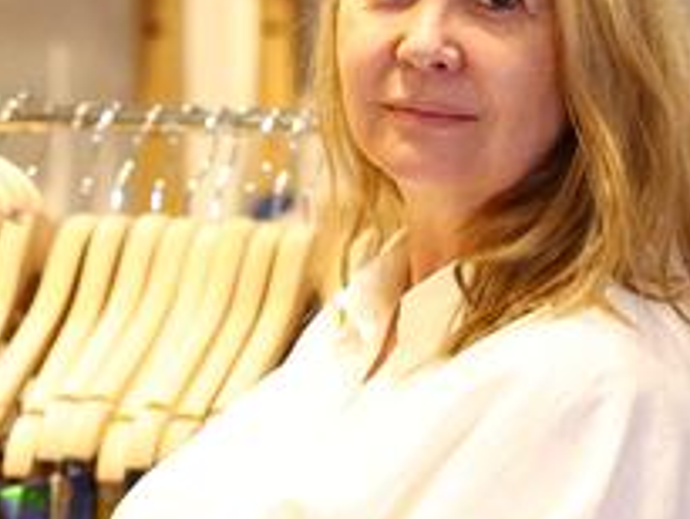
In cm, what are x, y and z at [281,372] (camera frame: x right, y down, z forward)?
(-5, 8, 220)

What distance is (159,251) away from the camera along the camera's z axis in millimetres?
2697

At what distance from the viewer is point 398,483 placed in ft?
5.96

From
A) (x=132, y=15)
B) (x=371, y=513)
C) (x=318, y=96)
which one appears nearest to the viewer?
(x=371, y=513)

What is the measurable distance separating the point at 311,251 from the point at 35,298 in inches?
10.9

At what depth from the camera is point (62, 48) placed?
177 inches

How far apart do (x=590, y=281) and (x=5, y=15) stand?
276 cm

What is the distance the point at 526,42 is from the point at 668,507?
33cm

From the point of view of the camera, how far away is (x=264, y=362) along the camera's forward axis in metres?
2.58

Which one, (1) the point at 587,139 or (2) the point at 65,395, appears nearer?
(1) the point at 587,139

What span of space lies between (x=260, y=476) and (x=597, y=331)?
0.93ft

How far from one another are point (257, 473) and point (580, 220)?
0.91 ft

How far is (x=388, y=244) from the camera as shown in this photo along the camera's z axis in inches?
86.9

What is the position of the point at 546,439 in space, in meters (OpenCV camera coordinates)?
(0.12, 0.11, 1.80)

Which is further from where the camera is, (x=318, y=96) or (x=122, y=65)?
(x=122, y=65)

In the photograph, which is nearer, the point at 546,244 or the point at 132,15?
the point at 546,244

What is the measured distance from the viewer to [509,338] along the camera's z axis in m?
1.85

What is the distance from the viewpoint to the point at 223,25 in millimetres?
4427

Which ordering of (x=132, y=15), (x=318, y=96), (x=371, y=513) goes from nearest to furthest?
(x=371, y=513) → (x=318, y=96) → (x=132, y=15)

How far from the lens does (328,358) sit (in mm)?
2157

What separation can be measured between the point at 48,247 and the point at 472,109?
900 millimetres

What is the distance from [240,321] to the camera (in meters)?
2.63

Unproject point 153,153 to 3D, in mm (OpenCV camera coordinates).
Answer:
(-255, -141, 3960)
